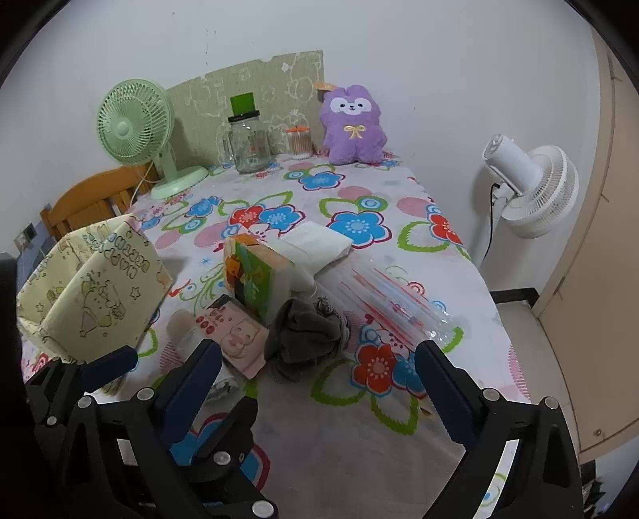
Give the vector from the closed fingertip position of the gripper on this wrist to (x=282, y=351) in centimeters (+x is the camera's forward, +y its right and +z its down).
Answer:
(1.0, -2.2, 0.9)

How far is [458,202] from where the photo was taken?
26.49 inches

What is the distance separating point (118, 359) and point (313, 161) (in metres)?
0.521

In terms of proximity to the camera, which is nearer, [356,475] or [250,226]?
[356,475]

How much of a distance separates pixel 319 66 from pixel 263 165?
303 mm

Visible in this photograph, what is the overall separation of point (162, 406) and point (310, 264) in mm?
176

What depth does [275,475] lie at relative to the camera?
112 mm

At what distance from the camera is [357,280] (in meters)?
0.229

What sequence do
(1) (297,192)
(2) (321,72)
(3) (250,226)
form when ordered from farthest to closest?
(2) (321,72)
(1) (297,192)
(3) (250,226)

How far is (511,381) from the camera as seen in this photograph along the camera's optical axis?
131mm

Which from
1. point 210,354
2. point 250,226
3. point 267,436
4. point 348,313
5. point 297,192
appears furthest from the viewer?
point 297,192

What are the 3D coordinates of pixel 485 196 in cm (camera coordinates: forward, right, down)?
(64.5, 55.6, -25.5)

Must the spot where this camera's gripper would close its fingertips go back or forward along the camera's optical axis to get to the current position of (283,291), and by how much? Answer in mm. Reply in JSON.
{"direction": "forward", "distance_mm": 59}

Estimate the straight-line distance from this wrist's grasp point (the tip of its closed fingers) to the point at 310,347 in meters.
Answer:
0.013

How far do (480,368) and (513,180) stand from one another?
555mm

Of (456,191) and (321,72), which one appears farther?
(456,191)

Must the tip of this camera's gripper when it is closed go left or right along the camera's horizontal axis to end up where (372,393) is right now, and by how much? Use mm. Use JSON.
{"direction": "right", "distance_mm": 36}

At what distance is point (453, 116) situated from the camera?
497mm

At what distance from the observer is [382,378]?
0.515ft

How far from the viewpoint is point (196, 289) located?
24.6 centimetres

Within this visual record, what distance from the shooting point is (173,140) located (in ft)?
1.877

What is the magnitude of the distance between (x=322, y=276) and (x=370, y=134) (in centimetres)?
37.9

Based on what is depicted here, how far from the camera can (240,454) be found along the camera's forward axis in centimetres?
7.9

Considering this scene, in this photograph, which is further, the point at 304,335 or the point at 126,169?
the point at 126,169

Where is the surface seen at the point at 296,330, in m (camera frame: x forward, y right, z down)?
(0.137, -0.012, 0.032)

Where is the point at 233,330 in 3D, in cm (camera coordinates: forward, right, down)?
(18.9, -6.9, 4.7)

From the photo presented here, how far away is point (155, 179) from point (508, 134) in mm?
1127
